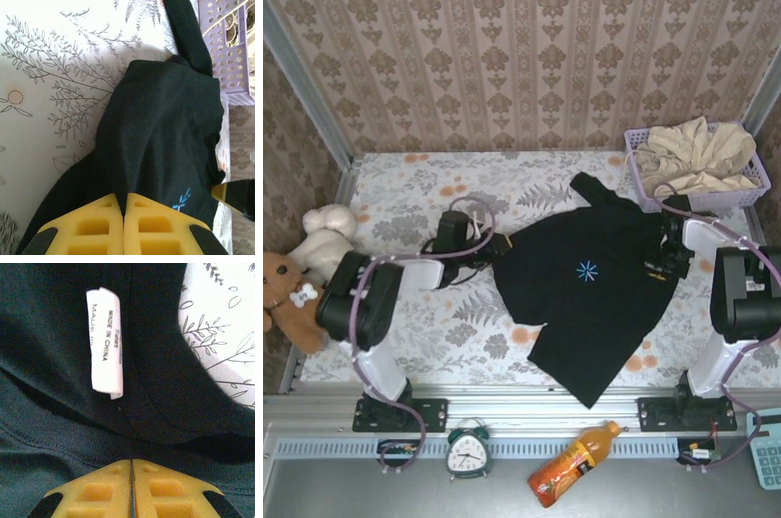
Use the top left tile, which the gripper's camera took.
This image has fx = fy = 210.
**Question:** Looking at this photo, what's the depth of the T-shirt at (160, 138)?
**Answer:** Roughly 221 mm.

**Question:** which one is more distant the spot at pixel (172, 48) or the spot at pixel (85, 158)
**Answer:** The spot at pixel (172, 48).

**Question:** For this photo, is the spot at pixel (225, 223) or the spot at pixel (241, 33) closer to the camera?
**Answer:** The spot at pixel (241, 33).

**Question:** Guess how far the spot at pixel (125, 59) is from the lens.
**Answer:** Roughly 205 mm.

